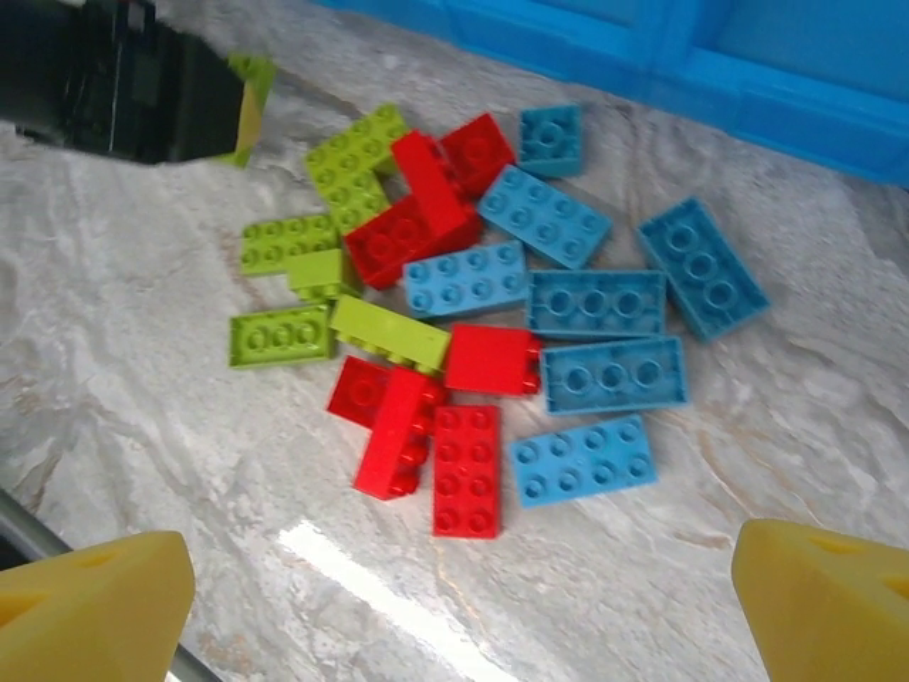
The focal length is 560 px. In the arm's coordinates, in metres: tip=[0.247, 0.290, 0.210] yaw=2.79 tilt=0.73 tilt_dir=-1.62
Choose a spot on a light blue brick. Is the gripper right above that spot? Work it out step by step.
Light blue brick: pixel (715, 291)
Going straight down, the gripper lands at: (560, 504)
Offset right in the image ~ 0.078 m
Offset up in the image ~ 0.095 m
Image right, in the arm's axes = (cos(yaw), sin(yaw)) = (cos(2.79), sin(2.79)) = (-0.939, 0.344)
Image up, in the arm's axes = (-sin(yaw), cos(yaw)) = (-0.344, -0.939)
Move = offset right * image right + offset up * image up = 0.078 * (-0.939, 0.344) + 0.095 * (-0.344, -0.939) = (-0.106, -0.062) m
Target = tip + move = (0.247, 0.290) + (-0.106, -0.062) = (0.141, 0.228) m
Length of the move = sqrt((-0.106)**2 + (-0.062)**2) = 0.123 m
Lined up (within 0.02 m)? 0.123 >= 0.02, so no
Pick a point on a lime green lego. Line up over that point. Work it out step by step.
Lime green lego: pixel (384, 333)
Going straight down, the gripper lands at: (560, 504)
Offset right in the image ~ -0.082 m
Offset up in the image ~ 0.086 m
Image right, in the arm's axes = (cos(yaw), sin(yaw)) = (cos(2.79), sin(2.79)) = (-0.939, 0.344)
Image up, in the arm's axes = (-sin(yaw), cos(yaw)) = (-0.344, -0.939)
Move = offset right * image right + offset up * image up = -0.082 * (-0.939, 0.344) + 0.086 * (-0.344, -0.939) = (0.047, -0.109) m
Target = tip + move = (0.247, 0.290) + (0.047, -0.109) = (0.294, 0.181) m
Length of the move = sqrt(0.047**2 + (-0.109)**2) = 0.119 m
Already lined up (within 0.02 m)? 0.119 >= 0.02, so no
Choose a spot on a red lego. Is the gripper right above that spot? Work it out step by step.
Red lego: pixel (469, 448)
Going straight down, the gripper lands at: (560, 504)
Offset right in the image ~ -0.042 m
Offset up in the image ~ 0.027 m
Image right, in the arm's axes = (cos(yaw), sin(yaw)) = (cos(2.79), sin(2.79)) = (-0.939, 0.344)
Image up, in the arm's axes = (-sin(yaw), cos(yaw)) = (-0.344, -0.939)
Move = offset right * image right + offset up * image up = -0.042 * (-0.939, 0.344) + 0.027 * (-0.344, -0.939) = (0.030, -0.040) m
Target = tip + move = (0.247, 0.290) + (0.030, -0.040) = (0.277, 0.250) m
Length of the move = sqrt(0.030**2 + (-0.040)**2) = 0.050 m
Lined up (within 0.02 m)? 0.050 >= 0.02, so no
